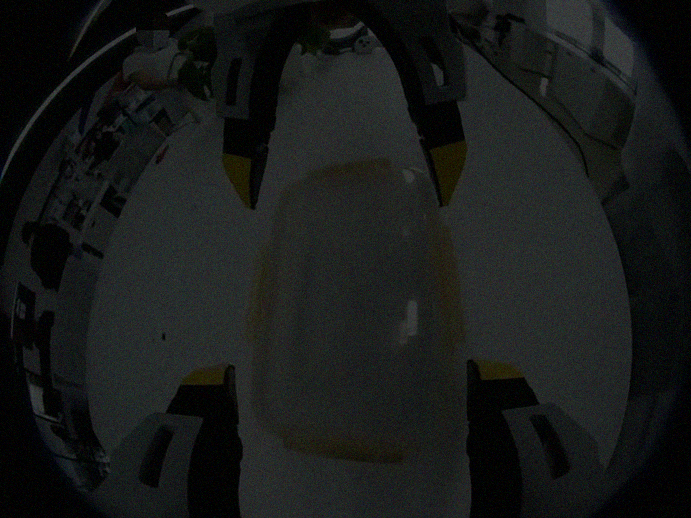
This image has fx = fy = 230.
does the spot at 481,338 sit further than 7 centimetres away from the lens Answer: yes
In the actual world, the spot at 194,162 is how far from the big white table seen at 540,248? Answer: 60.2 centimetres
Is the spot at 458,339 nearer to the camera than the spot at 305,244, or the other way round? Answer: the spot at 458,339
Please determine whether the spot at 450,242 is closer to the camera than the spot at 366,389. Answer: no
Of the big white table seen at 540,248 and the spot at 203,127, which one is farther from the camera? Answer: the spot at 203,127
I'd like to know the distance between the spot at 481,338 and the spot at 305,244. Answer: 17.7 centimetres
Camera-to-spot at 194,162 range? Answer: 38.4 centimetres
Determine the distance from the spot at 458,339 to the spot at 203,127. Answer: 75.0 centimetres
